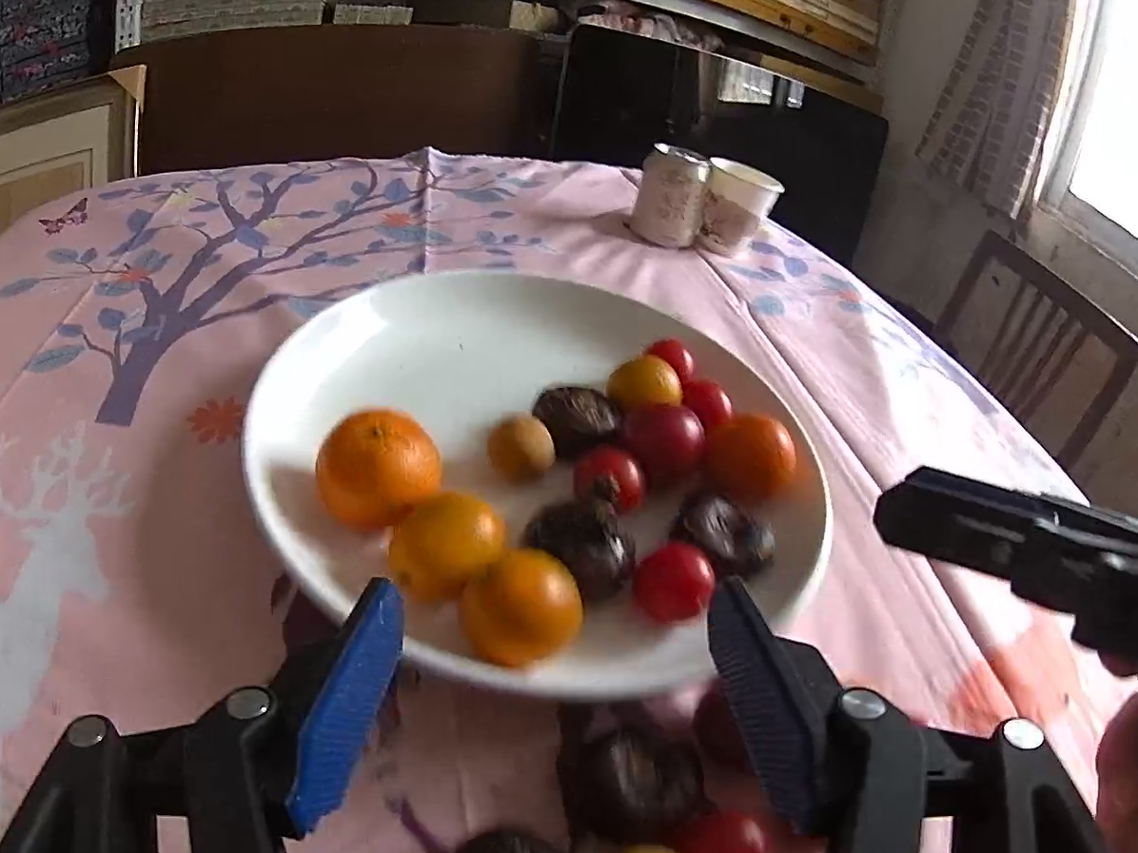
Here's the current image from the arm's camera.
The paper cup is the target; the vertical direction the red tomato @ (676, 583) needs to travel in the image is up.
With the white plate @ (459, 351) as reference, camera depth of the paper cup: farther.
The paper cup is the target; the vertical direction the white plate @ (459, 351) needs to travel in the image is up.
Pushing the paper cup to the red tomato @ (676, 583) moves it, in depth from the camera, closer
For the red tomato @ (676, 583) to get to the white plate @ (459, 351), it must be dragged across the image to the left.
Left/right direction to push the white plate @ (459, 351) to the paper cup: right.
